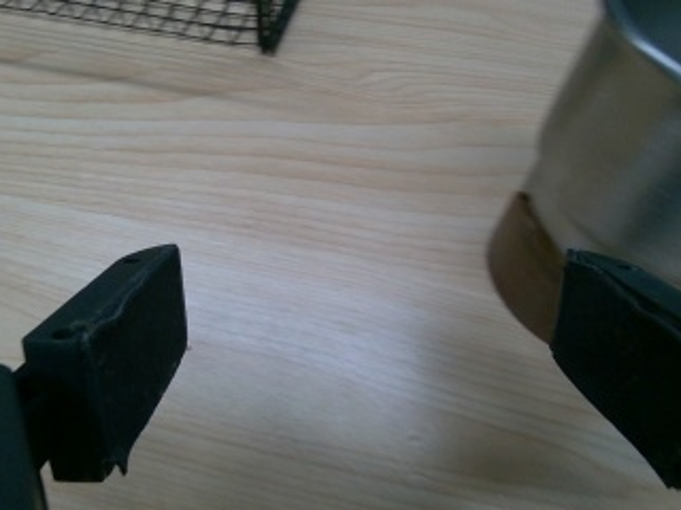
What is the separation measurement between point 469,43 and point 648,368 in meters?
0.212

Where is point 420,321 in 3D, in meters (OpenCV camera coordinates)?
(0.025, 0.021, 0.144)

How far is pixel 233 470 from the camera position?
0.115 m

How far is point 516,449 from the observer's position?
4.89 inches

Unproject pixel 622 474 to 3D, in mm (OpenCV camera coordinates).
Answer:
(74, 58, 123)

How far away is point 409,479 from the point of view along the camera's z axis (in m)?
0.117

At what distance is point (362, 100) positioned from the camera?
0.204 meters

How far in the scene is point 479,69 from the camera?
22.7 cm

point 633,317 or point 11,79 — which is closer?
point 633,317

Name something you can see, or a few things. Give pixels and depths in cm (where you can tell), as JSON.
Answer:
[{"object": "steel cup", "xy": [667, 160], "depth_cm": 8.9}, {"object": "wire basket", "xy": [198, 15]}]

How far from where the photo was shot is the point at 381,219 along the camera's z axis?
16.6 cm

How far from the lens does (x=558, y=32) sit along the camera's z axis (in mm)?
253

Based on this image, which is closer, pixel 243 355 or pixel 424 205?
pixel 243 355

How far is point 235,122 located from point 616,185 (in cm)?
14.1

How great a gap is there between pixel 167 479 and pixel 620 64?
13.6 centimetres

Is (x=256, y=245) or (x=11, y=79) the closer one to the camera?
(x=256, y=245)

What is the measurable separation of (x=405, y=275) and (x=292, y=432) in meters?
0.062

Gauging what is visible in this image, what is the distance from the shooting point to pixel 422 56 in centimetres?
22.8
